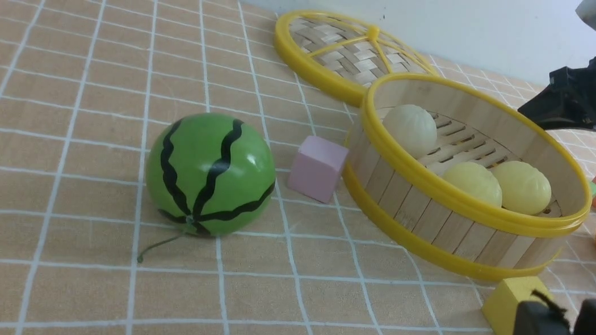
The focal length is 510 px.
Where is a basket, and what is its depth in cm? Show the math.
Location: (494, 244)
Opposite edges: (357, 122), (565, 238)
Span in pixels = sqrt((565 - 357)^2 + (238 - 122)^2) = 238 px
Real span ≈ 19.0 cm
Distance from the camera = focal length * real span / span in pixels = 510 * 19.0 / 238 = 40.7 cm
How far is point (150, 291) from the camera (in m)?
0.284
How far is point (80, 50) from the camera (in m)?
0.438
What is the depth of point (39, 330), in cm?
24.4
